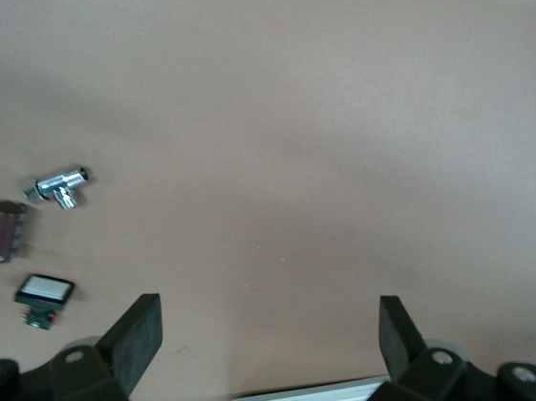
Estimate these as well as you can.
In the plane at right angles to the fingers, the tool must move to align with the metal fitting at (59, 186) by 0.232 m left and 0.032 m up.
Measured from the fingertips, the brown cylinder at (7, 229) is 0.358 m away.
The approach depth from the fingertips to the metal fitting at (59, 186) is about 0.219 m.
